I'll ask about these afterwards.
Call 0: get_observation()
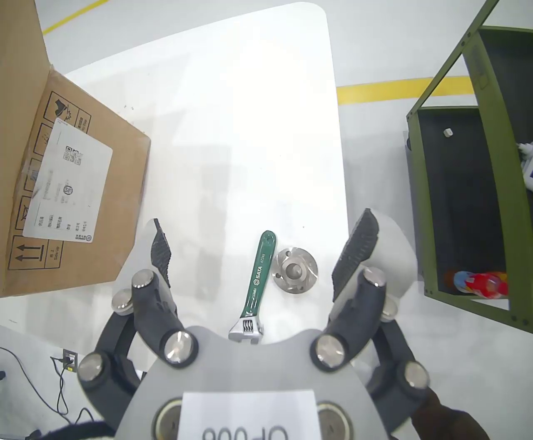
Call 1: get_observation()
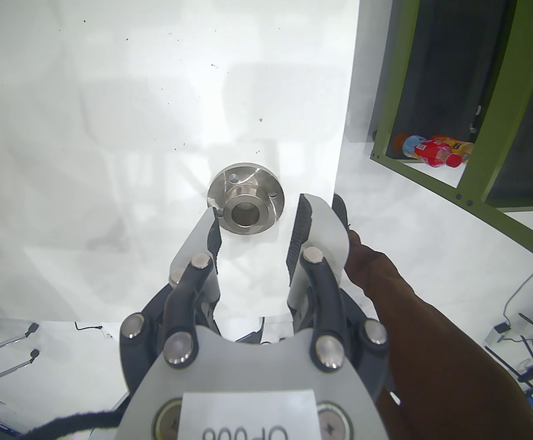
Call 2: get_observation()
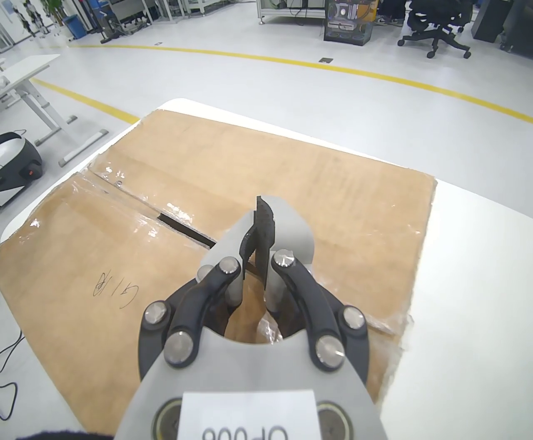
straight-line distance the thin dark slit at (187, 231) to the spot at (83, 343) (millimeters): 95
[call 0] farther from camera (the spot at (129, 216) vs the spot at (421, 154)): spot at (421, 154)
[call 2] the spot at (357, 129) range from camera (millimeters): 1315
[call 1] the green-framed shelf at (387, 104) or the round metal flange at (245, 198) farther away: green-framed shelf
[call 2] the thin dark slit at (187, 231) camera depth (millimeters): 152
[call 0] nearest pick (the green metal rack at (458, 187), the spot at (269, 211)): spot at (269, 211)
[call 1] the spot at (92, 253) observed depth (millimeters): 180
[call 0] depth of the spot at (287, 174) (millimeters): 279
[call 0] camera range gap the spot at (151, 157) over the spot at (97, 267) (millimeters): 75
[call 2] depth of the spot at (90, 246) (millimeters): 154
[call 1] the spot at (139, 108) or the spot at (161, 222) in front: spot at (139, 108)
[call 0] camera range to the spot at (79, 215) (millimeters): 236
